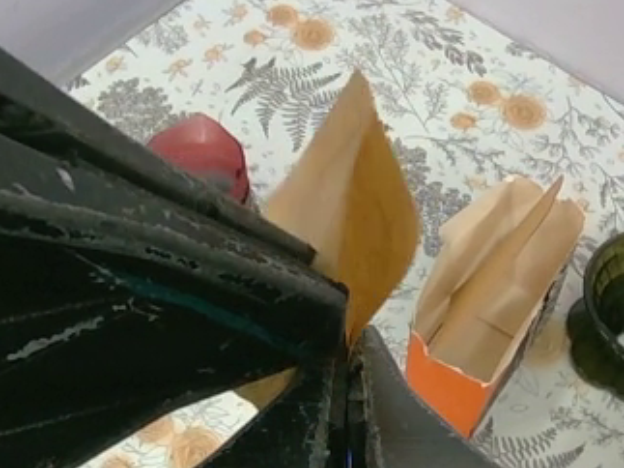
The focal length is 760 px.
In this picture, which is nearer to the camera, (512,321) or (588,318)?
(512,321)

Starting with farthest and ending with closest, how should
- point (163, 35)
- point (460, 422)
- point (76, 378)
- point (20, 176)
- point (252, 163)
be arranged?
1. point (163, 35)
2. point (252, 163)
3. point (460, 422)
4. point (76, 378)
5. point (20, 176)

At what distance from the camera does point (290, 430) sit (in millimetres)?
93

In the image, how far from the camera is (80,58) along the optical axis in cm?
79.0

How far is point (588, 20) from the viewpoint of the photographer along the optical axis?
0.646m

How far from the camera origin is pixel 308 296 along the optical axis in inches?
4.33

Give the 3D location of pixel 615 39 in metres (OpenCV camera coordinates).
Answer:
(0.261, -0.167, 0.637)

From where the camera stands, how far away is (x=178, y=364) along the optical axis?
0.108m

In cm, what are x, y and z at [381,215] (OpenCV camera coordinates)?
(1.2, -0.3, 12.5)

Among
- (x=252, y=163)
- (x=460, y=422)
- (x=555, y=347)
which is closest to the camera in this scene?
(x=460, y=422)

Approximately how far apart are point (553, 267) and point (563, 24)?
31.1cm

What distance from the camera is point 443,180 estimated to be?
0.642m

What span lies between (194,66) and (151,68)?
0.040 meters

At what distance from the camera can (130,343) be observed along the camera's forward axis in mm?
101

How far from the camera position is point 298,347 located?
0.118m

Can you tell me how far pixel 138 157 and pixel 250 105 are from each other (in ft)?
1.991

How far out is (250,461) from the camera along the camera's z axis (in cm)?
8.4

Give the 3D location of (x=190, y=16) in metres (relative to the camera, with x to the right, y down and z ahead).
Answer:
(-0.119, -0.214, 0.761)

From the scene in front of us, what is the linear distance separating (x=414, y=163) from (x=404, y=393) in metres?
0.559

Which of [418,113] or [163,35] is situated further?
[163,35]

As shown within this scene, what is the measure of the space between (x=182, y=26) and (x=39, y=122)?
0.697 meters
